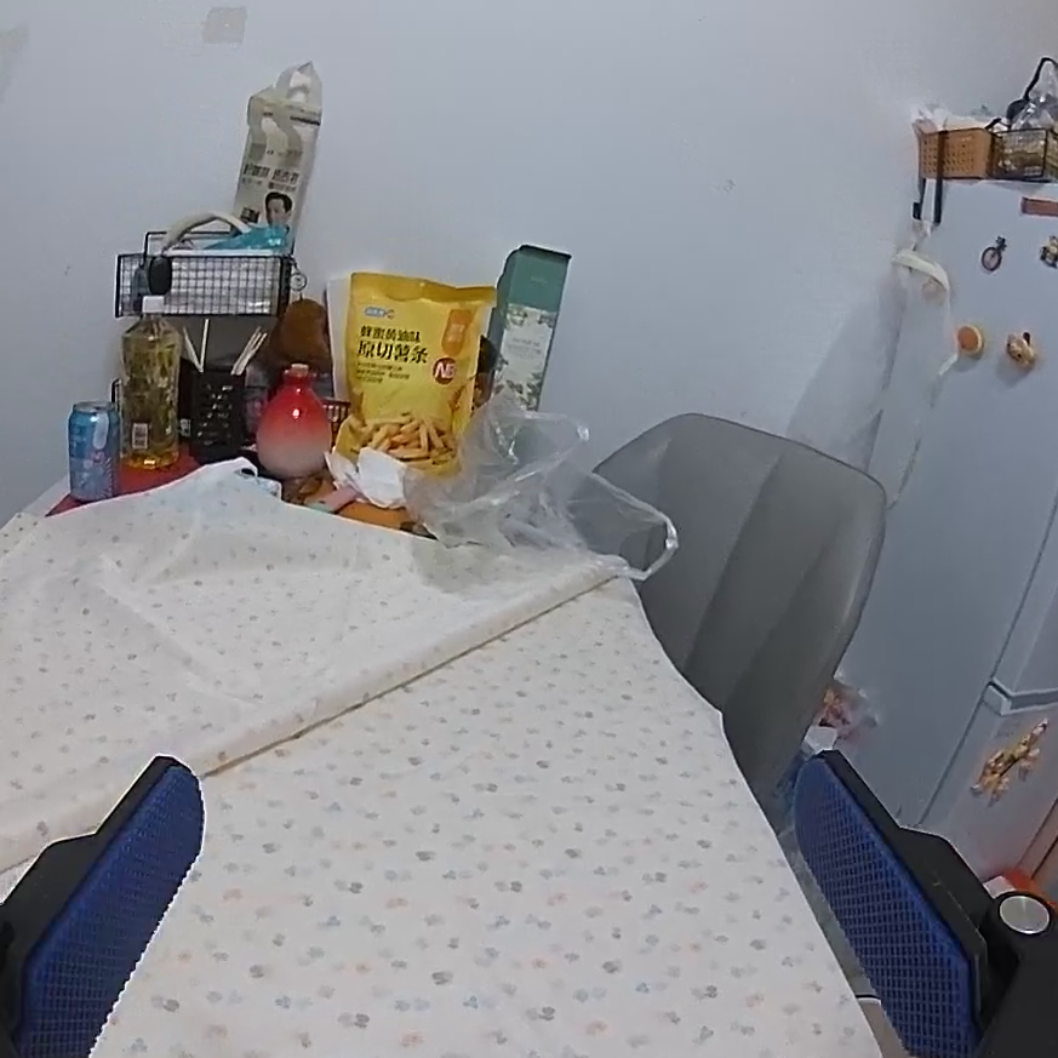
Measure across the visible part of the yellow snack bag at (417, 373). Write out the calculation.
Physical size ≈ 18.0 cm
Edge pixels: (344, 364), (474, 380)
Size in the image = √((474 - 344)² + (380 - 364)²) = 131 px
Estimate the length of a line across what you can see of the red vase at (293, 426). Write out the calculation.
Physical size ≈ 15.3 cm
Edge pixels: (293, 364), (293, 478)
Size in the image = 478 - 364 = 114 px
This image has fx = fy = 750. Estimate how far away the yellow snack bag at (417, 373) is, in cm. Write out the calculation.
Depth = focal length · physical size / size in the image = 750 · 18.0 / 131 = 103.1 cm
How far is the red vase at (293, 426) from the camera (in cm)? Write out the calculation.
Depth = focal length · physical size / size in the image = 750 · 15.3 / 114 = 100.7 cm
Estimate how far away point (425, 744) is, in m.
0.503
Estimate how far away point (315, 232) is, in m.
1.096
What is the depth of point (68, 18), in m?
0.864
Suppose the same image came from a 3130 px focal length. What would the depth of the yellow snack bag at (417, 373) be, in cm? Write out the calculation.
Depth = focal length · physical size / size in the image = 3130 · 18.0 / 131 = 430.1 cm
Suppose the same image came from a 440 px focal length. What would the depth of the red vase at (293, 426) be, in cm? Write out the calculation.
Depth = focal length · physical size / size in the image = 440 · 15.3 / 114 = 59.1 cm
